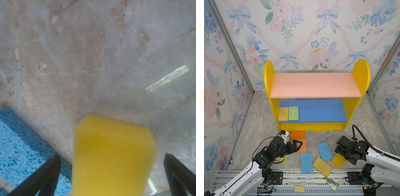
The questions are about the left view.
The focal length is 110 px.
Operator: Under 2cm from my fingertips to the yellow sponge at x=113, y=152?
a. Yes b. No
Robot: a
